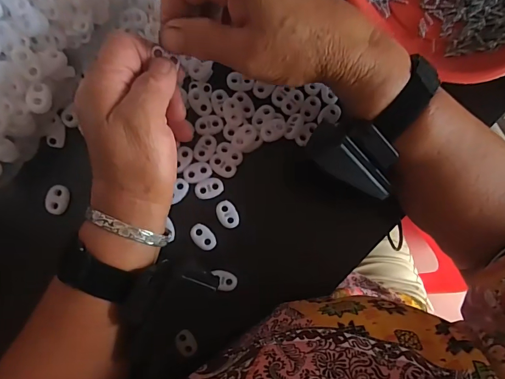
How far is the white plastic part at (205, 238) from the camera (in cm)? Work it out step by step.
Edge pixels: (193, 226), (213, 248)
True size ≈ 2.4 cm
Size in the image = √((213 - 193)² + (248 - 226)²) = 30 px
Focal length ≈ 380 px
Distance = focal length · true size / size in the image = 380 · 2.4 / 30 = 30.4 cm
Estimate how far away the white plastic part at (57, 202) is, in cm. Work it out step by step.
Edge pixels: (57, 184), (57, 215)
True size ≈ 2.4 cm
Size in the image = 215 - 184 = 31 px
Distance = focal length · true size / size in the image = 380 · 2.4 / 31 = 29.4 cm
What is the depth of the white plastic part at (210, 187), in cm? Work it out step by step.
Edge pixels: (194, 189), (223, 189)
True size ≈ 2.4 cm
Size in the image = 223 - 194 = 29 px
Distance = focal length · true size / size in the image = 380 · 2.4 / 29 = 31.4 cm
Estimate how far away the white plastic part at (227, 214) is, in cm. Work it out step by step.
Edge pixels: (227, 200), (227, 228)
True size ≈ 2.3 cm
Size in the image = 228 - 200 = 28 px
Distance = focal length · true size / size in the image = 380 · 2.3 / 28 = 31.2 cm
